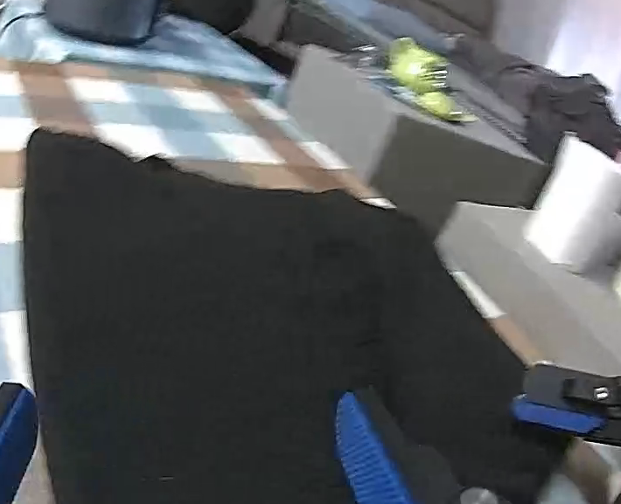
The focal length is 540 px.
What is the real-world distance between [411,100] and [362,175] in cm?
20.8

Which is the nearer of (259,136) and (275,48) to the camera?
(259,136)

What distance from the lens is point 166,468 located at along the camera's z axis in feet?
0.800

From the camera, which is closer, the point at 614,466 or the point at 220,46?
the point at 614,466

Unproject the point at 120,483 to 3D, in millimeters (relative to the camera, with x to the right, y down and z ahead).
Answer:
(-84, 109, 225)

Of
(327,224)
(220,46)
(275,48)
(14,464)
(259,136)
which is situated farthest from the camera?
(275,48)

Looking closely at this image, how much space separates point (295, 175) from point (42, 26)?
94.6cm

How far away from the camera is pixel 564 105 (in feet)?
6.925

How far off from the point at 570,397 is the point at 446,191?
80.9 centimetres

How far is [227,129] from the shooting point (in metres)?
0.719

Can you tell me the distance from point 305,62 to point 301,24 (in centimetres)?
166.4

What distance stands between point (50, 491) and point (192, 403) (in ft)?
0.311

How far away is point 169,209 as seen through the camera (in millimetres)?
441

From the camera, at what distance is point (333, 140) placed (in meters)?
1.118

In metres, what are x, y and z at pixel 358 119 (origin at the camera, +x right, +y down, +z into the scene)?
(0.101, -0.260, 1.055)

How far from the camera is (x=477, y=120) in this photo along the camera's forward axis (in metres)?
1.315

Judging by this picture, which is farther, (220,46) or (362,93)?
(220,46)

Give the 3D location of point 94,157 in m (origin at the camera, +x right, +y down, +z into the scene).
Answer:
(-0.195, -0.088, 0.462)

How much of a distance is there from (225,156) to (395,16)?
2.442m

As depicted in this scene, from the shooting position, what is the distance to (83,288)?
0.325 metres

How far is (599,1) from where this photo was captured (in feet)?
9.983

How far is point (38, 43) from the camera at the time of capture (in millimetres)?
1116

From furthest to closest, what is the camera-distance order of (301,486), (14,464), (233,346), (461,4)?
(461,4), (233,346), (301,486), (14,464)
